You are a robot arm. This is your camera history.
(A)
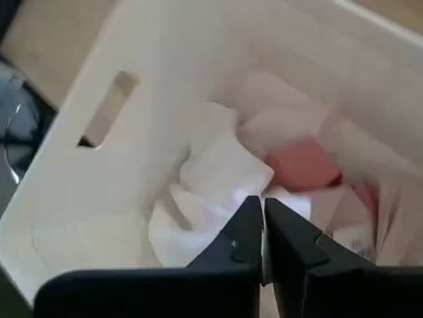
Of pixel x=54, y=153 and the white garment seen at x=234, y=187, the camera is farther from the white garment seen at x=234, y=187.
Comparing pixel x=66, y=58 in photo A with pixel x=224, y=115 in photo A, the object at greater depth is pixel x=66, y=58 in photo A.
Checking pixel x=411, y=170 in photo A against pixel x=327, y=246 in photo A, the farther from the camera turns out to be pixel x=411, y=170 in photo A.
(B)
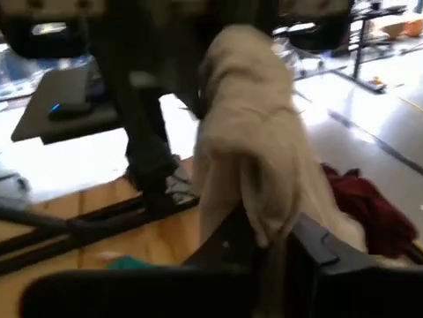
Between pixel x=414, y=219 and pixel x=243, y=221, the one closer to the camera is pixel x=243, y=221.
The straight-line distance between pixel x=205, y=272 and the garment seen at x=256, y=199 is 5 cm.
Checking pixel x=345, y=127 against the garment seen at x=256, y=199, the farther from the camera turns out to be pixel x=345, y=127.
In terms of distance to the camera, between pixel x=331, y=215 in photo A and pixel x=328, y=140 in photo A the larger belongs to pixel x=328, y=140 in photo A.
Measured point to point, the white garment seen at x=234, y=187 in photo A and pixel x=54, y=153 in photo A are 17 cm apart.
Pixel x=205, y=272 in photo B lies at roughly 4 cm from the camera.
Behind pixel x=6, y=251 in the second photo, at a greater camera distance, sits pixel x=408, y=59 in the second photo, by 274 cm.
